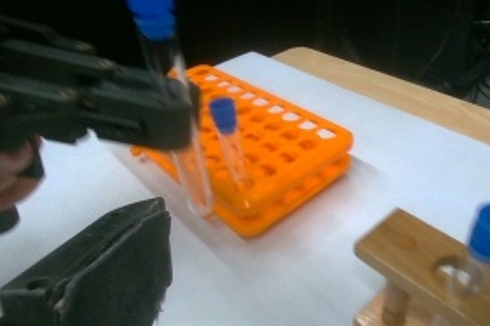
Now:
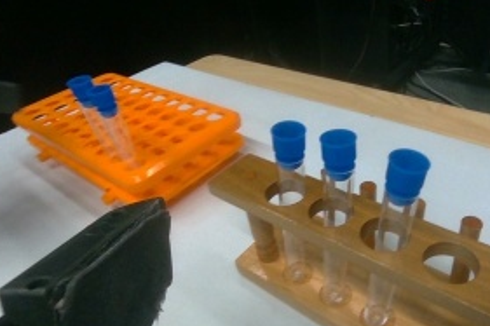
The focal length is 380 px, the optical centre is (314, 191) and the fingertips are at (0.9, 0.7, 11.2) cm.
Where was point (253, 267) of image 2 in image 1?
out of view
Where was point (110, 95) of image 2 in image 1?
[232, 110]
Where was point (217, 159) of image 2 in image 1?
[323, 181]
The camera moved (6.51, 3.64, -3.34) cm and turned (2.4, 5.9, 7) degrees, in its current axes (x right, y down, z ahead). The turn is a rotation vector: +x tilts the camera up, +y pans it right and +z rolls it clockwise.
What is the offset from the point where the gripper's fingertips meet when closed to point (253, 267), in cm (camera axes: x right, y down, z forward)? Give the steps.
Match in image 1: out of view, so can't triangulate
Depth ~ 25.7 cm
Right of the camera = (x - centre x) * depth / focal length = (253 - 314) * 25.7 / 380 = -4.1 cm
Down from the camera = (y - centre y) * depth / focal length = (267 - 191) * 25.7 / 380 = 5.1 cm
From the fingertips = (right, down, depth) - fingertips = (-4.1, 5.1, 25.7) - (0.9, 0.7, 11.2) = (-5.0, 4.4, 14.5) cm
Between the fingers? no
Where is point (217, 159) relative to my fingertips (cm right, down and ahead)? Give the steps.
Match in image 1: (323, 181)
Lens distortion: small
Without the rotation = (323, 181) rotated by (-2.4, -5.9, -7) degrees = (284, 198)
Shift in x = 284 - 217 = 67 px
Pixels from centre = 284 - 314 = -30 px
Depth = (focal length * move right - pixels from centre * move ahead) / shift = (380 * 6.51 - (-30) * (-3.34)) / 67 = (2473.8 - 100.2) / 67 = 2373.6 / 67 = 35.4 cm
Right of the camera = (x - centre x) * depth / focal length = (217 - 314) * 35.4 / 380 = -9.0 cm
Down from the camera = (y - centre y) * depth / focal length = (159 - 191) * 35.4 / 380 = -3.0 cm
From the fingertips = (right, down, depth) - fingertips = (-9.0, -3.0, 35.4) - (0.9, 0.7, 11.2) = (-9.9, -3.7, 24.2) cm
Between the fingers? no
